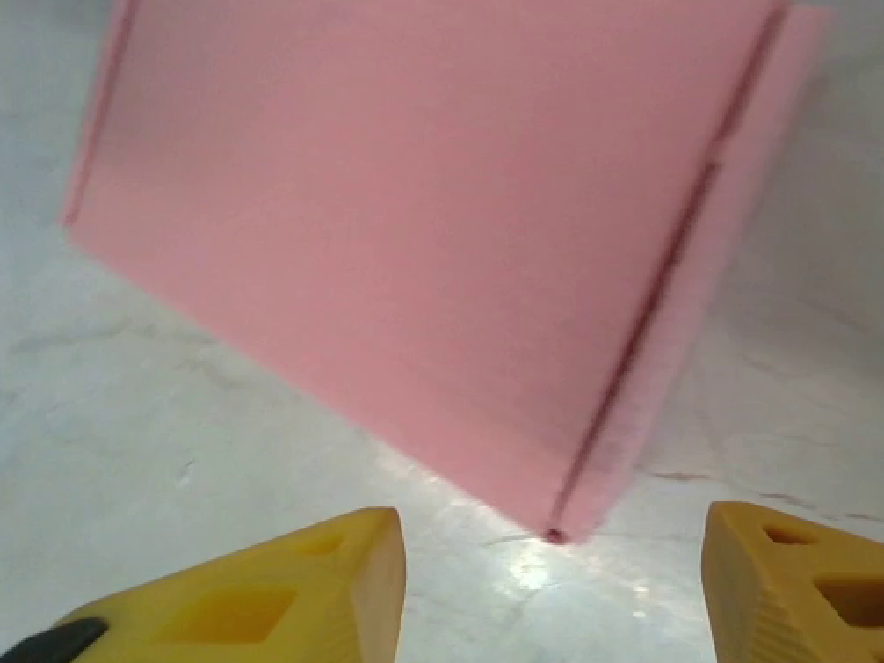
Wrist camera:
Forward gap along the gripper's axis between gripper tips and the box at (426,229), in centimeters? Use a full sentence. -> Along the gripper's pointing direction, the box at (426,229) lies ahead of the fingertips by 5.6 cm.
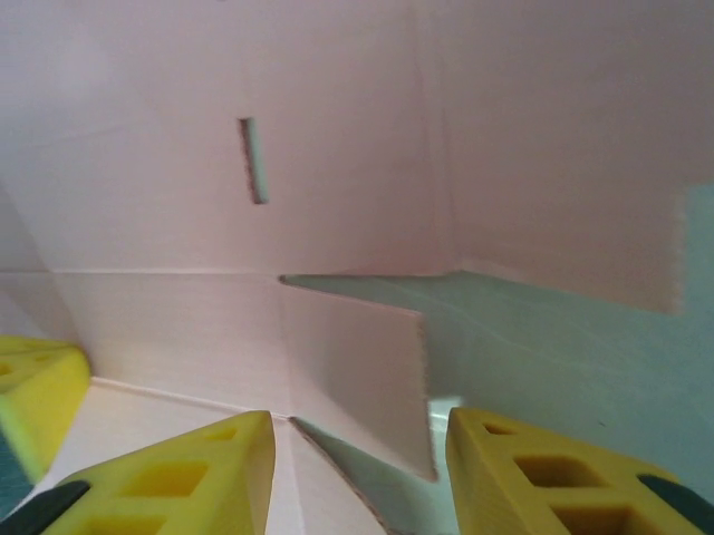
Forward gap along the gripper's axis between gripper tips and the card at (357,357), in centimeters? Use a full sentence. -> Along the gripper's pointing direction, the card at (357,357) lies ahead of the fingertips by 1.8 cm.
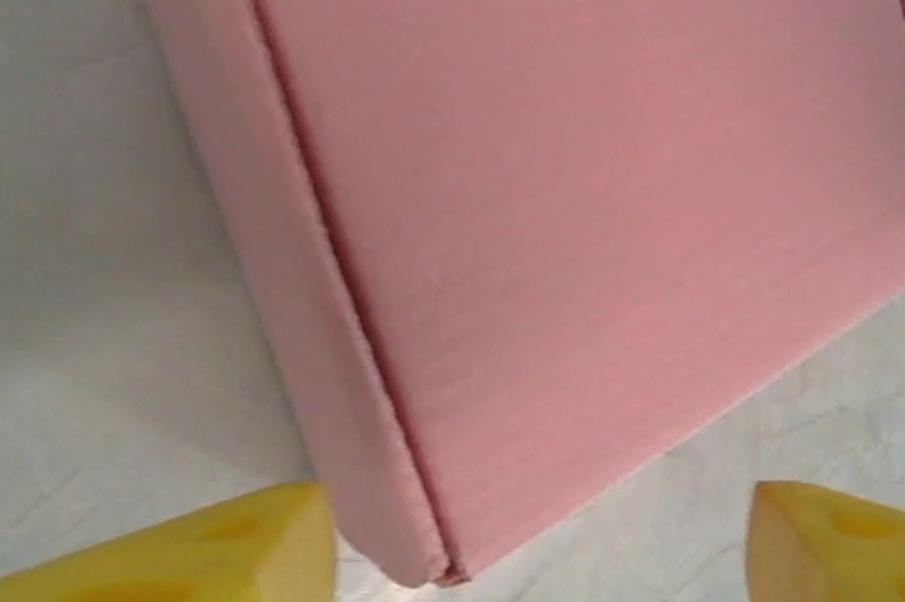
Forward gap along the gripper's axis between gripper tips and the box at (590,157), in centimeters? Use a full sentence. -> Along the gripper's pointing direction, the box at (590,157) lies ahead of the fingertips by 6.1 cm.
